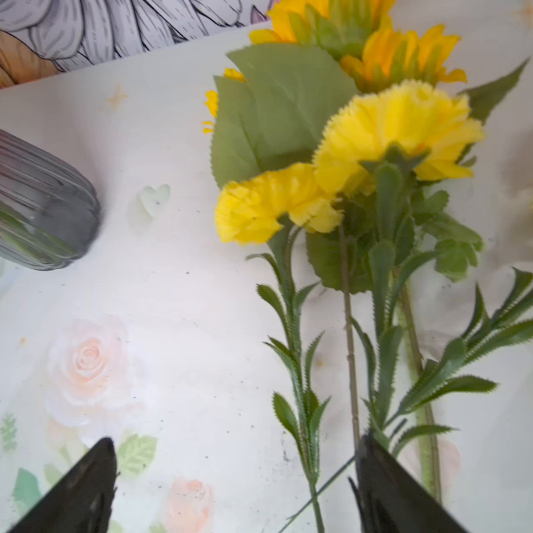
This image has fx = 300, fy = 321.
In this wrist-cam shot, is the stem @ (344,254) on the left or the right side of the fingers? The stem @ (344,254)? right.
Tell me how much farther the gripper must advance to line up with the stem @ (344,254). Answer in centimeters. The stem @ (344,254) is 11.6 cm ahead.
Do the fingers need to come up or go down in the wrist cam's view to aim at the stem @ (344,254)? Should be up.
